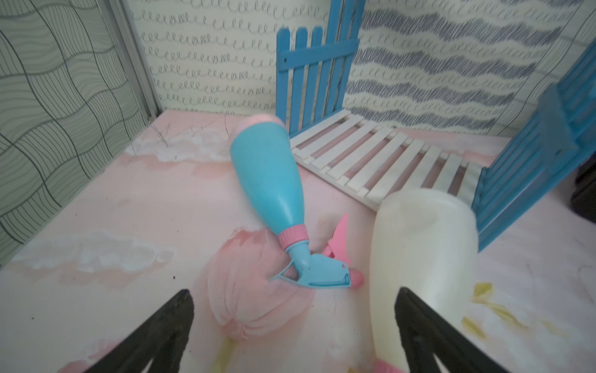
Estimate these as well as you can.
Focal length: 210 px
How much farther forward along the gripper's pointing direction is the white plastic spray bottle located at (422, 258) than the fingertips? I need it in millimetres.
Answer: 59
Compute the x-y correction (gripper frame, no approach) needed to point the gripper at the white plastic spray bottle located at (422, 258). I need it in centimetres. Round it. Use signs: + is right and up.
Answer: (10, -4)
